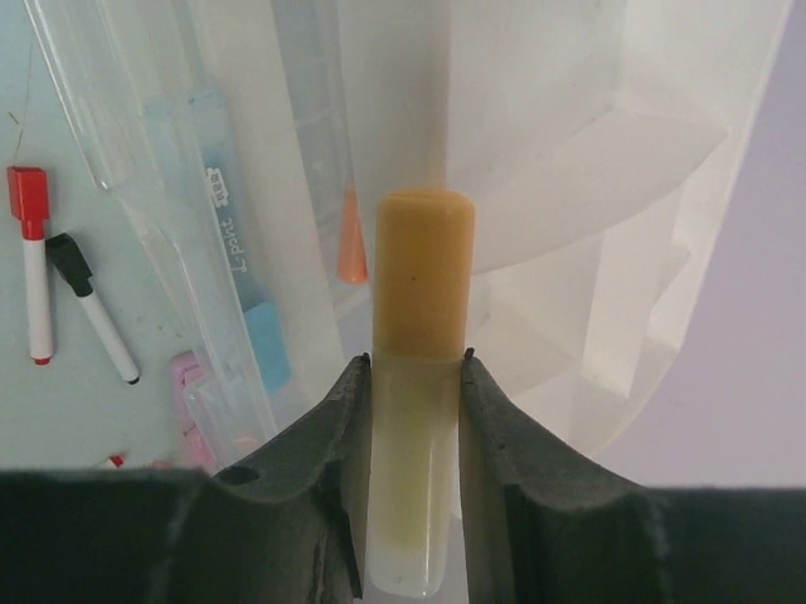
> how far the yellow highlighter near x=423, y=258 from gripper fingers
(1) 1.8 cm
(2) 3.7 cm
2
